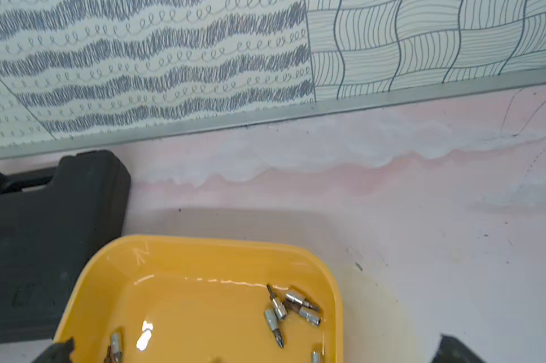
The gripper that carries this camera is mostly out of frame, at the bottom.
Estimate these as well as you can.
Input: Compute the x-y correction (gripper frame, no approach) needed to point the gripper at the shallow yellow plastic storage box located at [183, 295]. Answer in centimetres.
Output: 6.9 centimetres left / 21.8 centimetres down.
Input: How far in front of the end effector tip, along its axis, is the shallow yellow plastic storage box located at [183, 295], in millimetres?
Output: About 222 millimetres.
